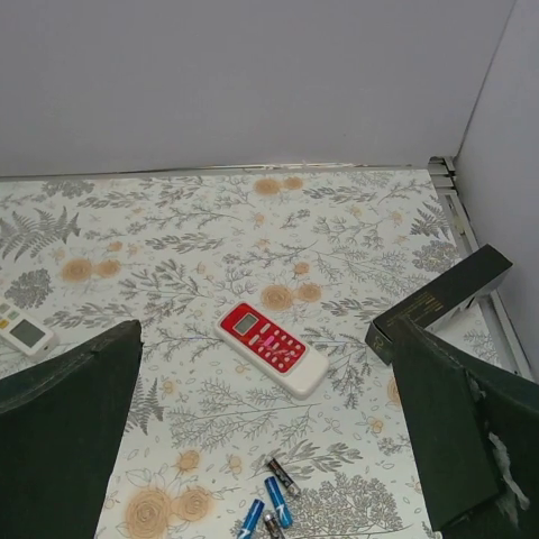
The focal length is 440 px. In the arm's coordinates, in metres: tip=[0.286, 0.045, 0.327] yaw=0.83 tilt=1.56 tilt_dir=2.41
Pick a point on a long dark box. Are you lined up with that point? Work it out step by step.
Long dark box: pixel (438, 301)
Going straight down, the gripper lands at: (276, 516)
Error right in the image ≈ 0.176 m
Error up in the image ≈ 0.200 m
Image right, in the arm's axes = (cos(yaw), sin(yaw)) = (cos(0.83), sin(0.83)) = (0.675, 0.738)
Image up, in the arm's axes = (-sin(yaw), cos(yaw)) = (-0.738, 0.675)
Move = error right * image right + error up * image up = 0.176 * (0.675, 0.738) + 0.200 * (-0.738, 0.675) = (-0.029, 0.265) m
Target = tip + move = (0.286, 0.045) + (-0.029, 0.265) = (0.257, 0.310) m
Length of the move = sqrt((-0.029)^2 + 0.265^2) = 0.267 m
Lined up (within 0.02 m)? 0.267 >= 0.02, so no
